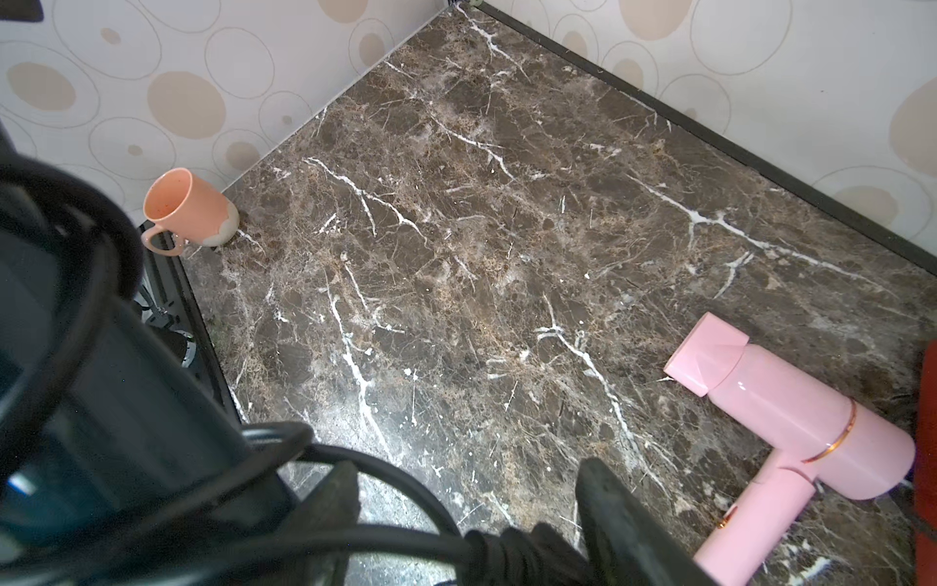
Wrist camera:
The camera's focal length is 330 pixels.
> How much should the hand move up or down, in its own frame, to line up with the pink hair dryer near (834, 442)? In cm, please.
down by 12.9 centimeters
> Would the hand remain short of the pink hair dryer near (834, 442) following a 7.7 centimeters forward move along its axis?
yes
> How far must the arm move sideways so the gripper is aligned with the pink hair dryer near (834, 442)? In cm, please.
right by 29.1 centimeters
